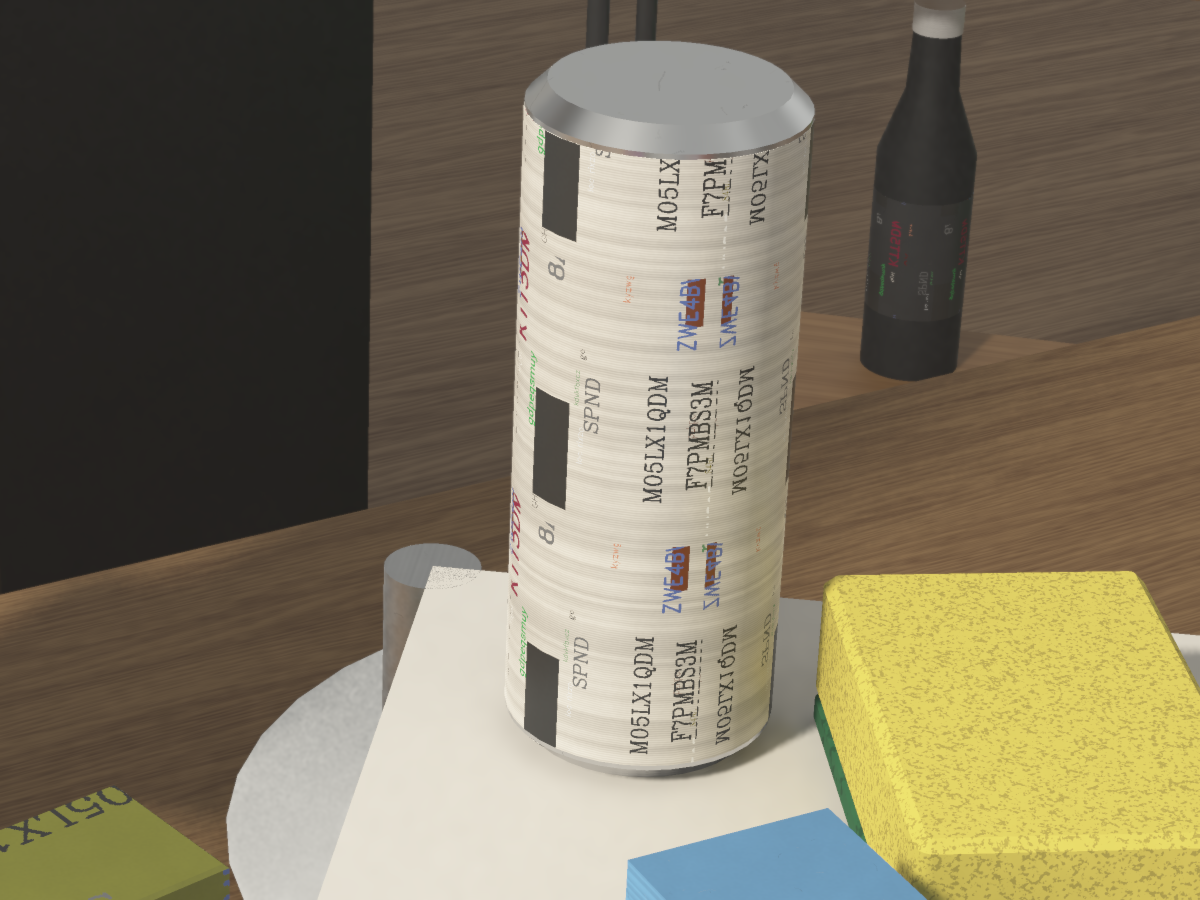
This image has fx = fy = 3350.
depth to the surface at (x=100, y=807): 62.5 centimeters
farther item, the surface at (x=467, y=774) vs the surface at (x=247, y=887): The surface at (x=247, y=887)
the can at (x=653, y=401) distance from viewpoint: 60.8 centimeters
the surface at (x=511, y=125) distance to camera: 405.8 centimeters
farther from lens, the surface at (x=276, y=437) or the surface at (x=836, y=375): The surface at (x=276, y=437)
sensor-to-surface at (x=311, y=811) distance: 96.8 centimeters
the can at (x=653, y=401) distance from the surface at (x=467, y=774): 8.8 centimeters
